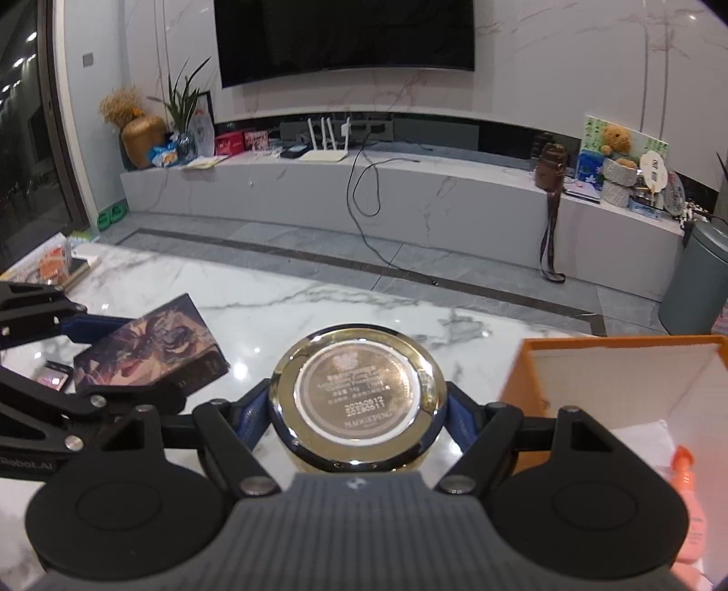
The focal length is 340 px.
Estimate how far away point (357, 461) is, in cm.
9.8
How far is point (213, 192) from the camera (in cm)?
159.5
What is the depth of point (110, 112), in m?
1.52
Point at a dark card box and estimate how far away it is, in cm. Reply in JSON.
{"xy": [170, 345], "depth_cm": 14.5}
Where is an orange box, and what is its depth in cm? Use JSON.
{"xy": [625, 380], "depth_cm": 18.8}
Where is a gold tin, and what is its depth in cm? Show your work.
Pixel: (360, 397)
Opposite edges: (270, 397), (446, 397)
Size in the image = 446 - 270 = 176 px
Real size ≈ 6.1 cm
Depth = focal length × real size / size in the image = 340 × 6.1 / 176 = 11.8 cm
